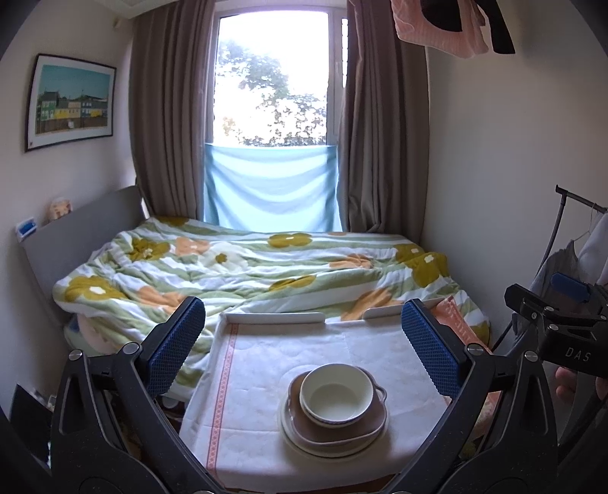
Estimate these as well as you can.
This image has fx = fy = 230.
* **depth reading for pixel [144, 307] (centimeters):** 70.9
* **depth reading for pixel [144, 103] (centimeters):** 115.4
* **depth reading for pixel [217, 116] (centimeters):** 149.6
